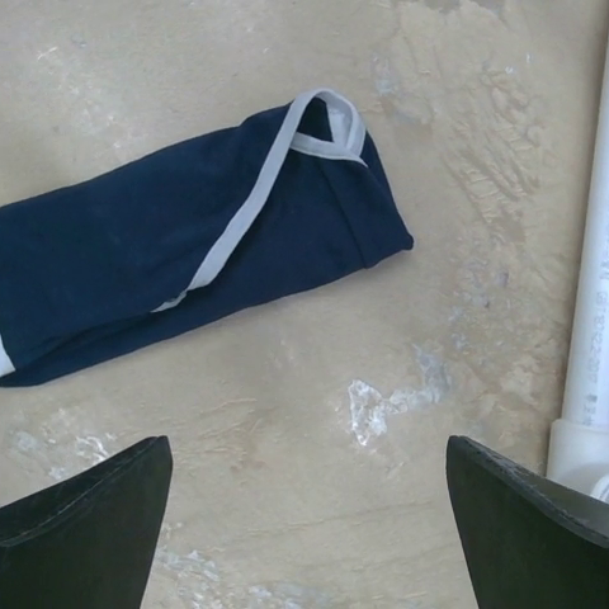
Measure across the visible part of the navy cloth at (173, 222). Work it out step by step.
Real size ≈ 8.2 cm
Endpoints: (150, 155), (208, 323)
Size in pixels = √((208 - 150)² + (323 - 155)²) = 178 px
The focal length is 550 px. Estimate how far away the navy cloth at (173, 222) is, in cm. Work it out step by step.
Distance from the camera = focal length × real size / size in pixels = 550 × 8.2 / 178 = 25.3 cm
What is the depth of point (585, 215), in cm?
30.3
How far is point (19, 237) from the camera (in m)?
0.242
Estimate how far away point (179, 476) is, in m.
0.272
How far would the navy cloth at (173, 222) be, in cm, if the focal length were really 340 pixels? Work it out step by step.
Distance from the camera = focal length × real size / size in pixels = 340 × 8.2 / 178 = 15.7 cm
